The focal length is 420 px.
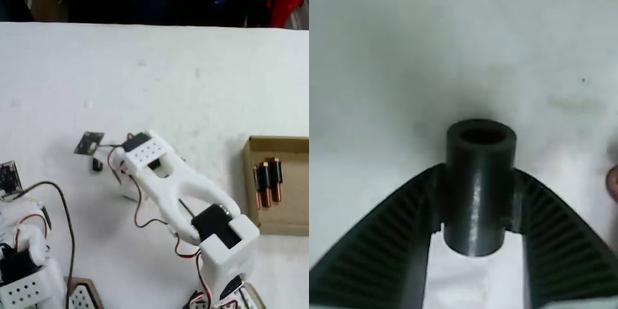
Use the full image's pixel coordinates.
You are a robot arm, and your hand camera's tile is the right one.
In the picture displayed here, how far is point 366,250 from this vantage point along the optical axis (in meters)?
0.10

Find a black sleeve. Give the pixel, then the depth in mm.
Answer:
(479, 184), 120 mm

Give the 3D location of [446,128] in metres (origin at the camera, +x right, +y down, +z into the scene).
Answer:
(-0.006, -0.009, 0.139)

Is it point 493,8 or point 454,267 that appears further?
point 454,267

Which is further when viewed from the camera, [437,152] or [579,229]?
[437,152]

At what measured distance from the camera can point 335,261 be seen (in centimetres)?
9.6

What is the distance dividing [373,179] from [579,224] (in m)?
0.07

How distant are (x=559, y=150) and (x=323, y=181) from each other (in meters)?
0.08

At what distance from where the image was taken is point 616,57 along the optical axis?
12.4cm

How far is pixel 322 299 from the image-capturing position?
0.09m

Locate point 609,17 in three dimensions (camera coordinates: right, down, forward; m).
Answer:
(0.043, -0.040, 0.119)

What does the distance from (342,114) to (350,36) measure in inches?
1.01

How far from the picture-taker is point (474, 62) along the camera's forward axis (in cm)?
12.8

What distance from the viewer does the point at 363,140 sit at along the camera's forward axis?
14.1cm

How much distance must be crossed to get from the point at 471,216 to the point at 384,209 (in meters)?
0.03

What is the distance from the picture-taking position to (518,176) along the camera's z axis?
12.5 cm

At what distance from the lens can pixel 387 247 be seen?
0.331 ft
